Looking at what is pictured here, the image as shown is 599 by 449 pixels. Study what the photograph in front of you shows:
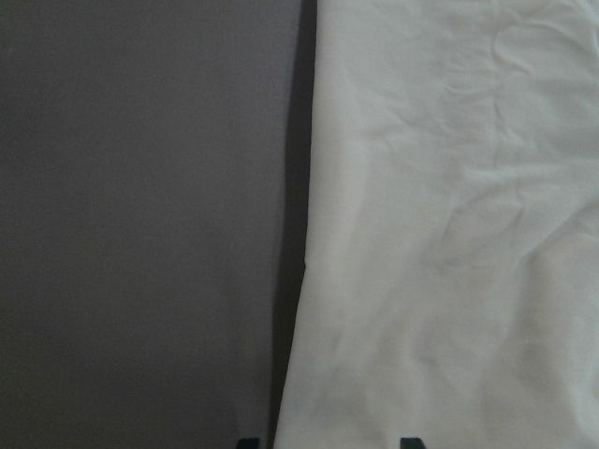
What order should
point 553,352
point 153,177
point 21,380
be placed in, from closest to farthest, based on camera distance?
point 21,380 < point 153,177 < point 553,352

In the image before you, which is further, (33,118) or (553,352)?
(553,352)

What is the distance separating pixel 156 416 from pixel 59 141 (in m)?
0.104

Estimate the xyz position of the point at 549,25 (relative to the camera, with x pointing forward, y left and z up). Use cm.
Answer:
(21.9, -12.6, 10.2)

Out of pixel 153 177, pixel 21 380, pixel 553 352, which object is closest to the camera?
pixel 21 380

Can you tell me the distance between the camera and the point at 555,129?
8.23 inches

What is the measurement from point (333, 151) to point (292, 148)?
0.058 ft

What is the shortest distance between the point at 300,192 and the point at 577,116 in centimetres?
14.7

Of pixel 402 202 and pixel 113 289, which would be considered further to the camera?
pixel 402 202

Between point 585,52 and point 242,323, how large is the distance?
0.713 ft

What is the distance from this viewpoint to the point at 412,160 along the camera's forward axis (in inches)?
7.41

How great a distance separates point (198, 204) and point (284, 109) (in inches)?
2.18

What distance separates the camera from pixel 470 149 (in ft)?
0.642

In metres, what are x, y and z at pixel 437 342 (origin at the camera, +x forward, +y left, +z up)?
(0.183, -0.058, -0.049)

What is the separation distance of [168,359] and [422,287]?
0.340 feet

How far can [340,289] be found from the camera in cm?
17.4

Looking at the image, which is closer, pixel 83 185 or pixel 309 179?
pixel 83 185

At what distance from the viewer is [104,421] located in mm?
145

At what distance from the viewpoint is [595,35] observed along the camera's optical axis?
8.90 inches

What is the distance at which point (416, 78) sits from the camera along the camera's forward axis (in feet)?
0.649

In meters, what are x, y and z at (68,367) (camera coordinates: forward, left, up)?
(0.145, 0.077, -0.047)

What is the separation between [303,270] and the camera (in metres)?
0.174

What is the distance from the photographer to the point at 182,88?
17.4 cm
